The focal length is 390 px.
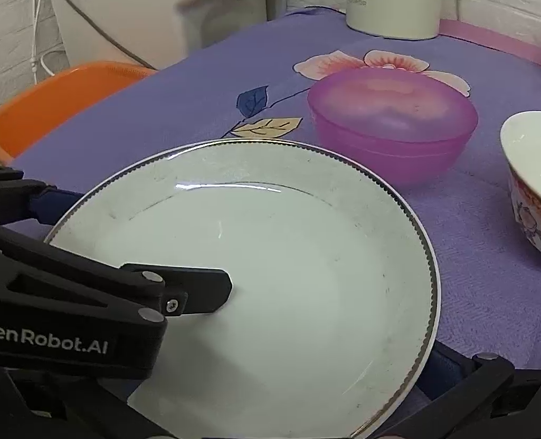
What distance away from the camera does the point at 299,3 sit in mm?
619

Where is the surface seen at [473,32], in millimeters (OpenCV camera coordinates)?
(279, -264, 451)

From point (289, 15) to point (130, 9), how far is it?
25.1 cm

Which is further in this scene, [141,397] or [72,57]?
[72,57]

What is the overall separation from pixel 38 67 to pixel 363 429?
933mm

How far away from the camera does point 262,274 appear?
16.0cm

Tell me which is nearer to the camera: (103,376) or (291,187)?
(103,376)

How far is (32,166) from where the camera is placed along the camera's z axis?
271 mm

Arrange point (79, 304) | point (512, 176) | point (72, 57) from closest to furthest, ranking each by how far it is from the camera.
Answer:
1. point (79, 304)
2. point (512, 176)
3. point (72, 57)

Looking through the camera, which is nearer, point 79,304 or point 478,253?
point 79,304

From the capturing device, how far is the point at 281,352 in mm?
135

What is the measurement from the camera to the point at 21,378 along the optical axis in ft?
0.234

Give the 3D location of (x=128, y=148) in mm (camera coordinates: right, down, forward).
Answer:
(-104, -52, 273)

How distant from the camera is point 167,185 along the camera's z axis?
18.9cm

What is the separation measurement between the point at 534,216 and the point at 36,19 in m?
0.944

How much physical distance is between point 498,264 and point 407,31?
1.201 feet

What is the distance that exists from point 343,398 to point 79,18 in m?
0.767

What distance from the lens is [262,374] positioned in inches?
5.10

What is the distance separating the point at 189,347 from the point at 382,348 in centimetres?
7.0

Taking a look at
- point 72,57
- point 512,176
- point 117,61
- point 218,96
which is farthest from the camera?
point 72,57

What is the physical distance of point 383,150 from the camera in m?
0.183

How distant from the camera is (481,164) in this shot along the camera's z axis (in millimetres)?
234

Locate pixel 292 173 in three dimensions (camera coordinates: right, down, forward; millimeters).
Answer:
(10, -21, 183)
